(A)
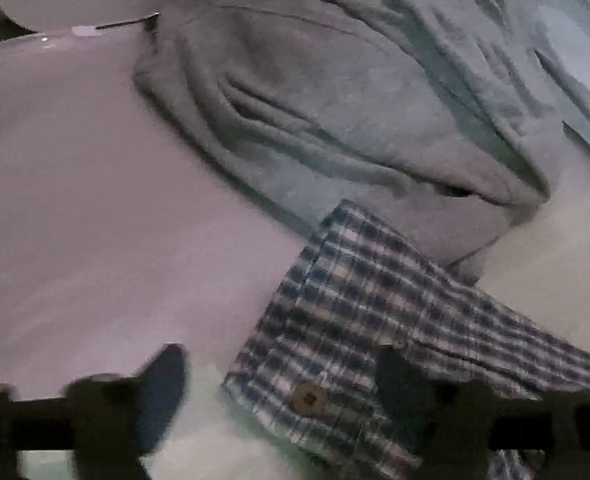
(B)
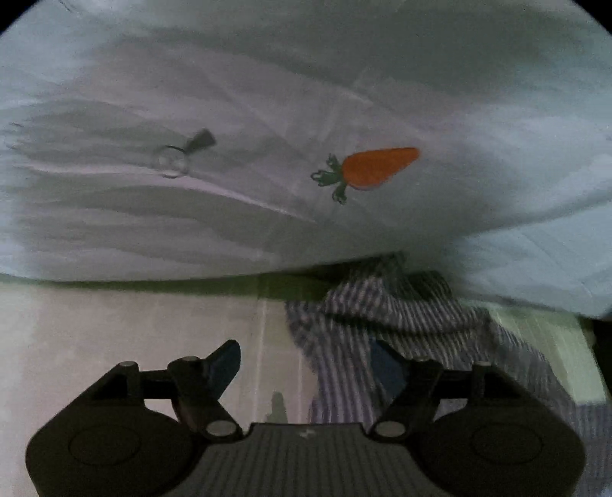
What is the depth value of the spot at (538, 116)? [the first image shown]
The distance from the camera to the spot at (538, 116) is 0.295 m.
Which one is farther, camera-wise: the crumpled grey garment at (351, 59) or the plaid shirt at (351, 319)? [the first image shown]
For the crumpled grey garment at (351, 59) versus the plaid shirt at (351, 319), the deeper object is the crumpled grey garment.
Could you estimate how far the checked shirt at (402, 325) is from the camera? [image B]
The scene depth at the checked shirt at (402, 325) is 0.261 m.
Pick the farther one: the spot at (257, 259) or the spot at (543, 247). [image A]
Between the spot at (257, 259) and the spot at (543, 247), the greater distance from the camera belongs to the spot at (543, 247).
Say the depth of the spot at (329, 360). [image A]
The spot at (329, 360) lies at roughly 0.188 m from the camera.
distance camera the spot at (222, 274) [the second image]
From where the picture was taken, the spot at (222, 274) is about 0.260 m away.
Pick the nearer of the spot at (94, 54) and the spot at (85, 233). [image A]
Between the spot at (94, 54) and the spot at (85, 233), the lens is nearest to the spot at (85, 233).
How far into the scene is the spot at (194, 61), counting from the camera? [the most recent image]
The spot at (194, 61) appears at a camera distance of 0.137 m.
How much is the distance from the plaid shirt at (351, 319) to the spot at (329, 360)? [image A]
The distance from the plaid shirt at (351, 319) to the spot at (329, 360) is 0.020 m.
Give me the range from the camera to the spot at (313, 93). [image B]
The camera sees the spot at (313, 93) at a depth of 0.158 m.
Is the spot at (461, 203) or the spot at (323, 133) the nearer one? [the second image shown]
Of the two, the spot at (461, 203) and the spot at (323, 133), the one nearest the camera is the spot at (323, 133).
